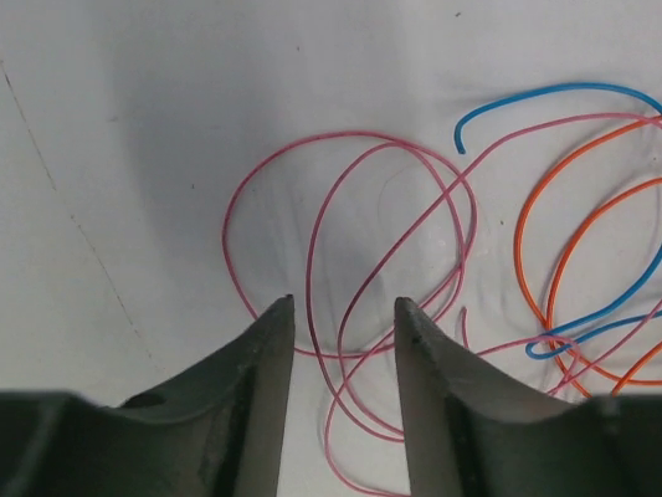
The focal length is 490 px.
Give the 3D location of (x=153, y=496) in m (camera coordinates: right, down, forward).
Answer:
(-0.019, 0.027, 0.052)

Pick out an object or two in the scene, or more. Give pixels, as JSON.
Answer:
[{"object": "blue cable", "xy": [594, 85]}, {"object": "pink cable", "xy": [344, 134]}, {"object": "orange cable", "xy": [518, 239]}]

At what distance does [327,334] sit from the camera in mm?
165

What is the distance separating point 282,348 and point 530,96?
10.7 centimetres

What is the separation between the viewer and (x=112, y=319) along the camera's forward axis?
157 millimetres

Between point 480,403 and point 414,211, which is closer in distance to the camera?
point 480,403

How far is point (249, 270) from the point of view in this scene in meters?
0.16

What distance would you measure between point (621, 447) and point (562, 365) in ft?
0.52

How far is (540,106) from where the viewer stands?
15.0cm

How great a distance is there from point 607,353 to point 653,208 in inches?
2.18

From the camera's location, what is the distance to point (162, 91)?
14.1 centimetres

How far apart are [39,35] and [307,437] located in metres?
0.15

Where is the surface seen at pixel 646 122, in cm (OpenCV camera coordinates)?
(10.2, -4.1, 15.2)

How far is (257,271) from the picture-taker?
15.7 cm

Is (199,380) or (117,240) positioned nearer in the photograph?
(199,380)

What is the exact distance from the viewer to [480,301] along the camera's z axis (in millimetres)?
166

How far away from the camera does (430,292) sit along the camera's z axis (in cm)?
16.4

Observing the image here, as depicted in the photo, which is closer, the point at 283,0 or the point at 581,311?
the point at 283,0
